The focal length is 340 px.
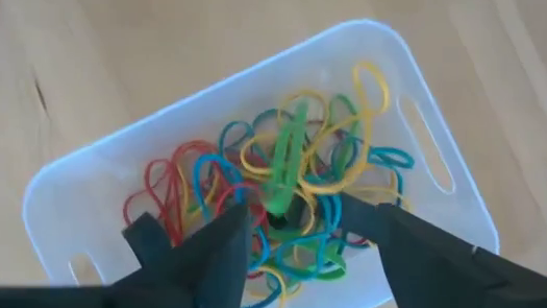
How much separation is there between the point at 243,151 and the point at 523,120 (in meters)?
0.199

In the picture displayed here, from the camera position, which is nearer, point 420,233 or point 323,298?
point 420,233

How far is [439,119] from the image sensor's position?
15.9cm

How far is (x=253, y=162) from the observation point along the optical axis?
209mm

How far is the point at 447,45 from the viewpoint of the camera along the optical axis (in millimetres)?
240

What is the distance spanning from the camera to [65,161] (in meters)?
0.152

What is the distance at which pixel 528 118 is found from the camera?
239 mm

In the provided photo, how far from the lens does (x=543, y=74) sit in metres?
0.240

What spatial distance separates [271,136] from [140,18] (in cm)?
12.4

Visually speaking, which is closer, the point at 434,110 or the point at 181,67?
the point at 434,110

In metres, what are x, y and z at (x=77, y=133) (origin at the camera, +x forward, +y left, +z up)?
(0.234, 0.135, 0.014)

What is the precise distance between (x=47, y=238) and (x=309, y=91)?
174 mm

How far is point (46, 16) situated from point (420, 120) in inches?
10.66

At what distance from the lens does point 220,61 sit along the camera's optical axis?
0.779 feet

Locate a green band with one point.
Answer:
(284, 172)

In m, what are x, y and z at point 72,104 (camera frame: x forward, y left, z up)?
(0.234, 0.139, 0.034)

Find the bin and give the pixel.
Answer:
[442, 178]

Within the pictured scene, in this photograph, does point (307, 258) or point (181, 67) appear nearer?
point (307, 258)

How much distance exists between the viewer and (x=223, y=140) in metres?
0.232
